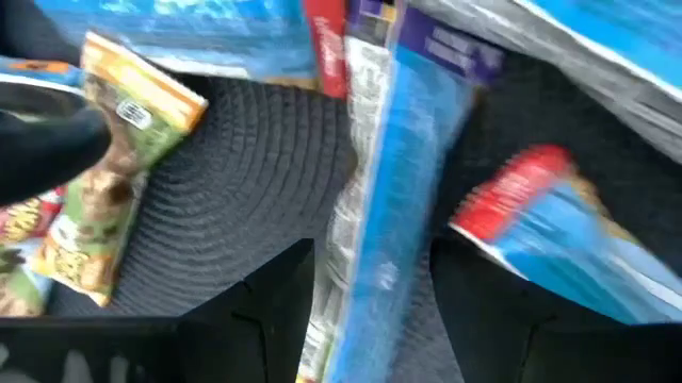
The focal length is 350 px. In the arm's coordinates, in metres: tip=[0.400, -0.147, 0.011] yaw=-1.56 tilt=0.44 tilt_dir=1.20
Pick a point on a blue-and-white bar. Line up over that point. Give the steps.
Blue-and-white bar: pixel (384, 202)
Going straight down, the gripper lands at: (375, 255)
Error right in the picture ~ 0.005 m
Error up in the picture ~ 0.019 m
Picture right, in the arm's axes = (cos(yaw), sin(yaw)) = (cos(-1.56), sin(-1.56)) = (0.011, -1.000)
Picture up, in the arm's axes = (-sin(yaw), cos(yaw)) = (1.000, 0.011)
Move = error right * picture right + error up * picture up = 0.005 * (0.011, -1.000) + 0.019 * (1.000, 0.011) = (0.019, -0.005) m
Goal = tip + move = (0.400, -0.147) + (0.019, -0.005) = (0.419, -0.152) m
Distance to move = sqrt(0.019**2 + (-0.005)**2) = 0.01965 m
Already lined up (within 0.02 m)? 0.01965 < 0.02, so yes
